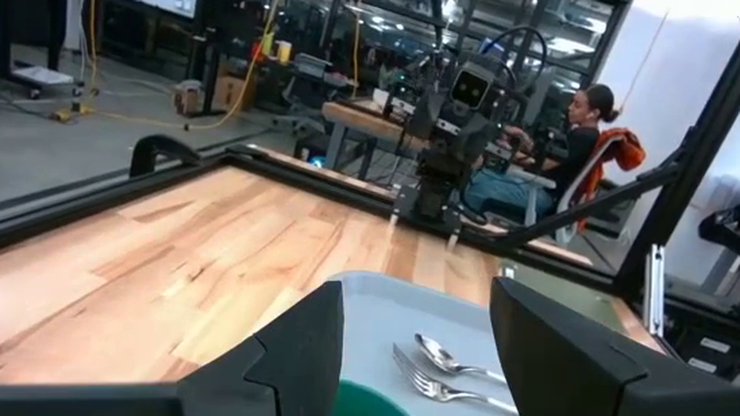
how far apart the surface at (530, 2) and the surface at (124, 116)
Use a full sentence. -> The vector from the surface at (530, 2) to the surface at (124, 116) has a length of 13.6 ft.
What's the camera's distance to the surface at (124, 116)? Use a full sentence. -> The camera's distance to the surface at (124, 116) comes out to 13.7 ft.
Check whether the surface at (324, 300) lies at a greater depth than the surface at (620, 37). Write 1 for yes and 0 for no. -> 0
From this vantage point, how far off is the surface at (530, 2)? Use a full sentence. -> The image puts the surface at (530, 2) at a depth of 14.6 ft.
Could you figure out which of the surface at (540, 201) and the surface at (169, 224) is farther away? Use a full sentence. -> Between the surface at (540, 201) and the surface at (169, 224), the one lying at greater depth is the surface at (540, 201).
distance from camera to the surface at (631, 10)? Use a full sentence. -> From the look of it, the surface at (631, 10) is 12.6 ft from the camera.
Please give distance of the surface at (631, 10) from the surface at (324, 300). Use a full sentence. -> The vector from the surface at (631, 10) to the surface at (324, 300) has a length of 15.6 ft.
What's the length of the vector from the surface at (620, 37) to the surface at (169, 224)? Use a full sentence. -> The estimated distance from the surface at (169, 224) to the surface at (620, 37) is 14.7 ft.
